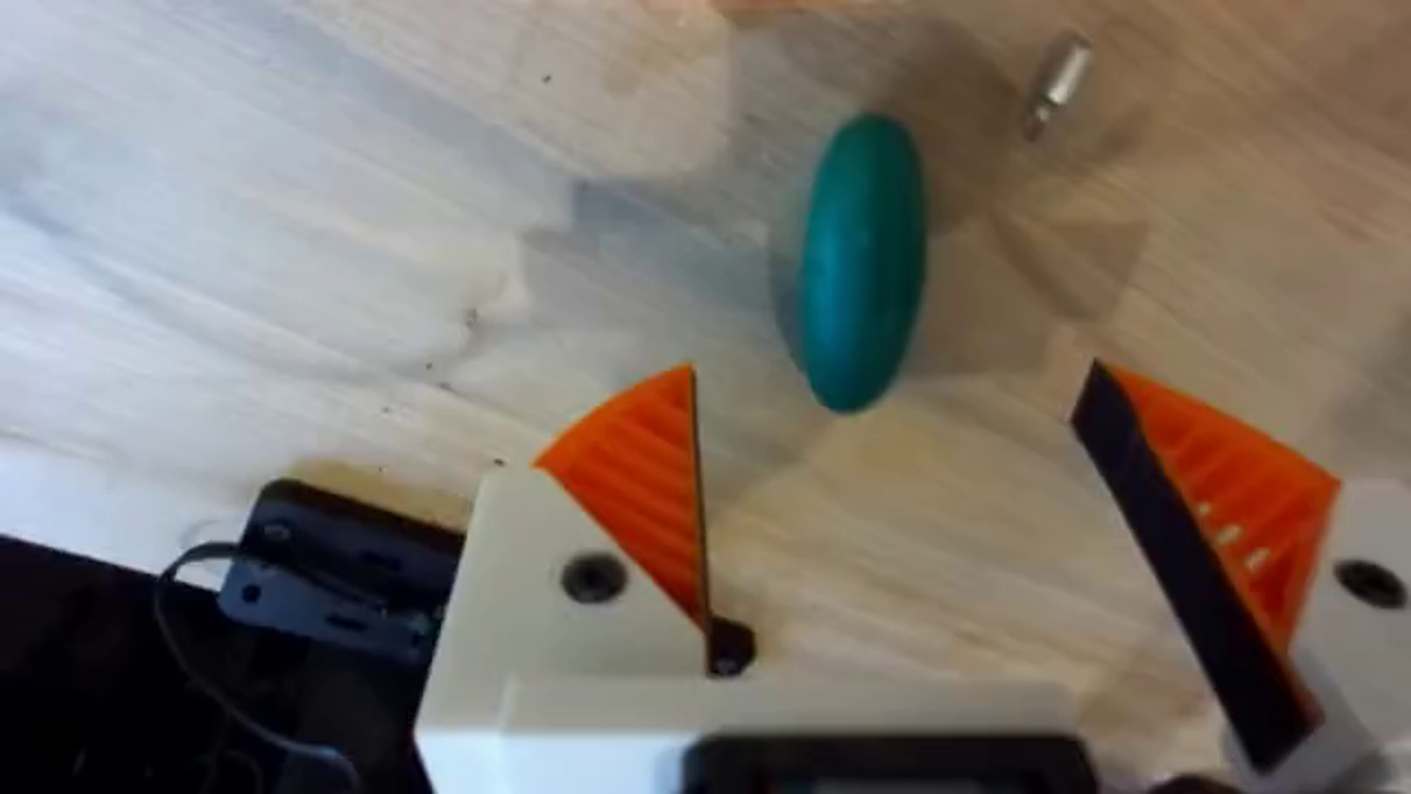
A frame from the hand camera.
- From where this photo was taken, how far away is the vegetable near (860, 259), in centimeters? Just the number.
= 21.2
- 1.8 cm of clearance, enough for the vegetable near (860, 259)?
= nope
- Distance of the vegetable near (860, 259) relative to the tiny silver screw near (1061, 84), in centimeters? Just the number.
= 7.4
